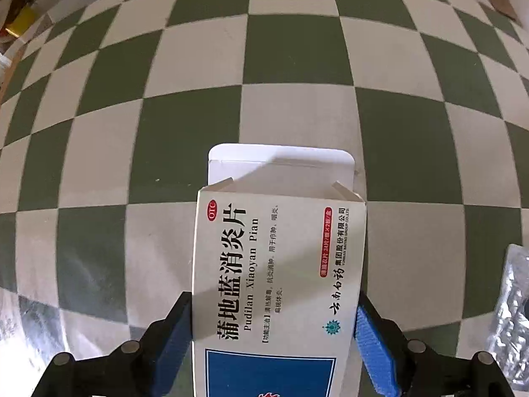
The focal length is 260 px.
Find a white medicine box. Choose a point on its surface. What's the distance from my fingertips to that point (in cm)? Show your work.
Where the fingertips would meet: at (270, 293), depth ≈ 13.1 cm
White medicine box: at (278, 277), depth ≈ 9.8 cm
Forward = object depth - fingertip depth = 9.8 - 13.1 = -3.3 cm
Right of the fingertips ≈ 0.3 cm
Down from the fingertips ≈ -1.5 cm
Total distance = √(forward² + right² + down²) = √((-3.3)² + 0.3² + (-1.5)²) = 3.6 cm
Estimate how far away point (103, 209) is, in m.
0.171
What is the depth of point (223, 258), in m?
0.098
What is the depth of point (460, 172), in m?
0.162
